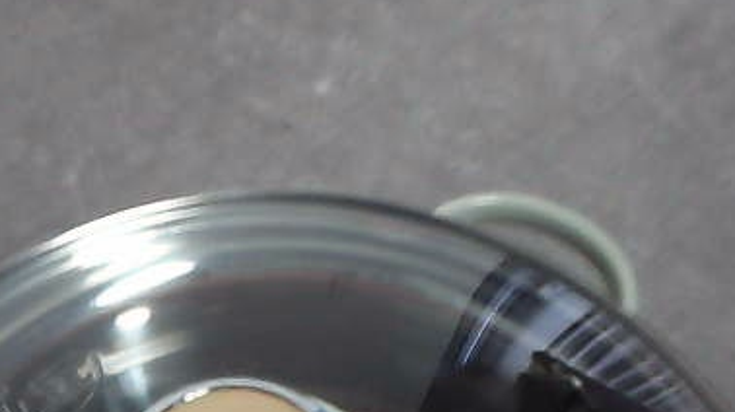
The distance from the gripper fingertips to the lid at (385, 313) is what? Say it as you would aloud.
Fifteen centimetres.
